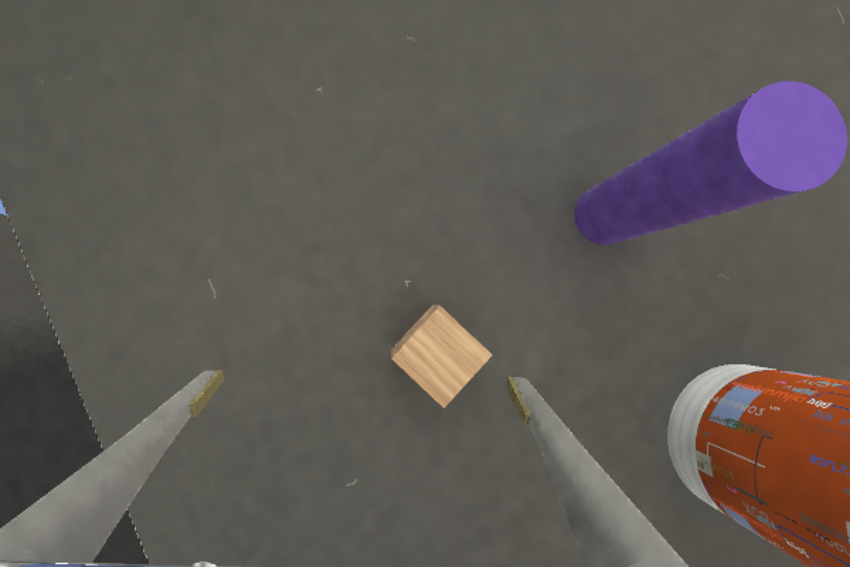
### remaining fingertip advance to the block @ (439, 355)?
2.0 centimeters

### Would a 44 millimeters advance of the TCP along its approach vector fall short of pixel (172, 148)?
Yes

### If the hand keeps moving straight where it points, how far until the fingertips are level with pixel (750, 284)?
6.1 centimeters

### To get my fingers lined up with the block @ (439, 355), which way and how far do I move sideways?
Right by 2.6 centimeters

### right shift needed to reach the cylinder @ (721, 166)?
Yes

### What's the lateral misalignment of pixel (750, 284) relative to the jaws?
Right by 17.4 centimeters

